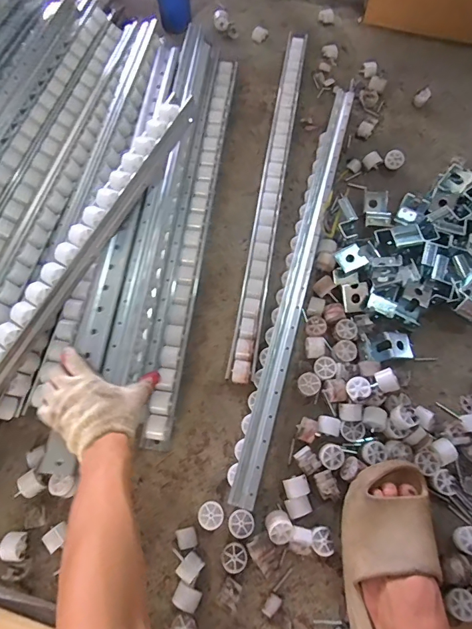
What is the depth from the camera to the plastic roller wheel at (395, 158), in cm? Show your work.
Edges: (394, 149), (394, 171)
True size parallel to the image plane ≈ 4.4 cm
Size in the image = 171 - 149 = 22 px
Focal length ≈ 400 px
Distance = focal length × true size / size in the image = 400 × 4.4 / 22 = 80.0 cm
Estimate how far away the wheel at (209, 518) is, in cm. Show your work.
Edges: (210, 500), (210, 531)
True size parallel to the image plane ≈ 4.4 cm
Size in the image = 531 - 500 = 31 px
Distance = focal length × true size / size in the image = 400 × 4.4 / 31 = 56.8 cm
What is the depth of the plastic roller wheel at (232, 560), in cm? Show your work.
Edges: (234, 541), (234, 575)
True size parallel to the image plane ≈ 4.6 cm
Size in the image = 575 - 541 = 34 px
Distance = focal length × true size / size in the image = 400 × 4.6 / 34 = 54.1 cm
